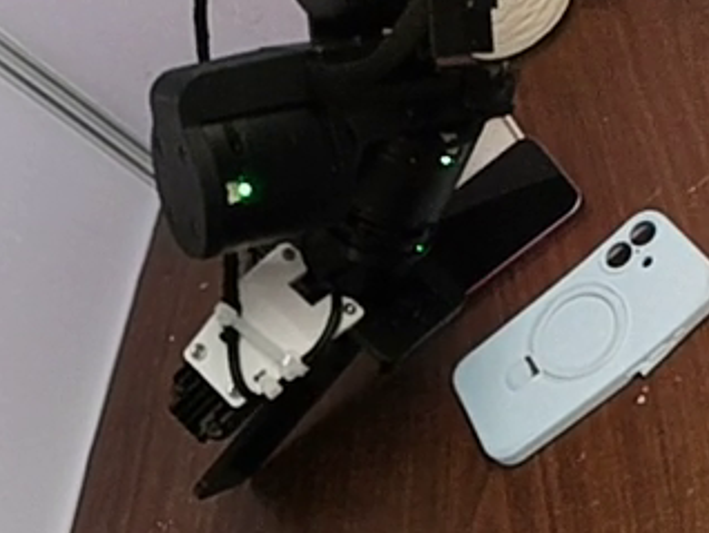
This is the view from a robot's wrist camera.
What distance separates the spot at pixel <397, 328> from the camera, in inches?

About 14.0 inches.

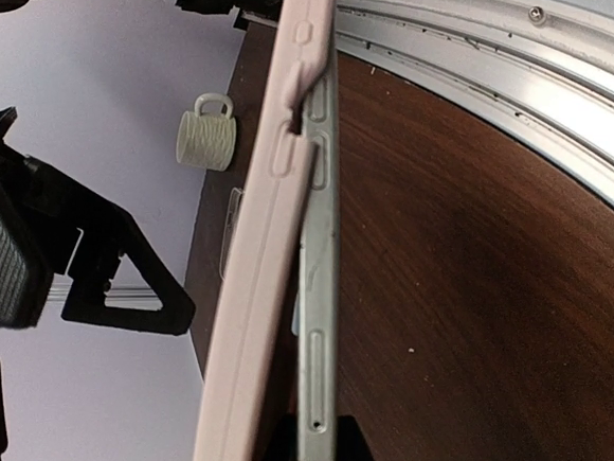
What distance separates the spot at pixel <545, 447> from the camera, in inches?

About 5.5 inches.

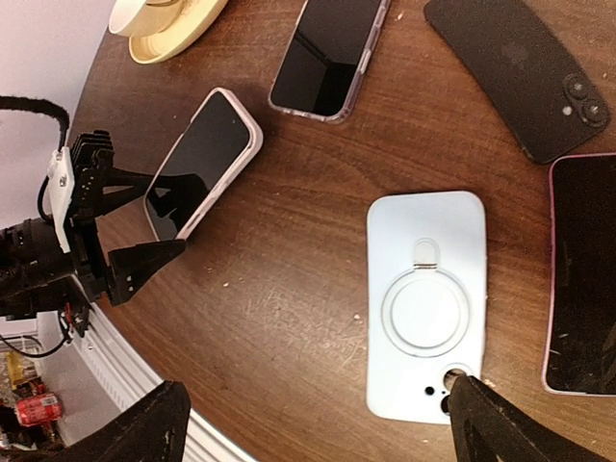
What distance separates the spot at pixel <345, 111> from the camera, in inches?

About 8.8 inches.

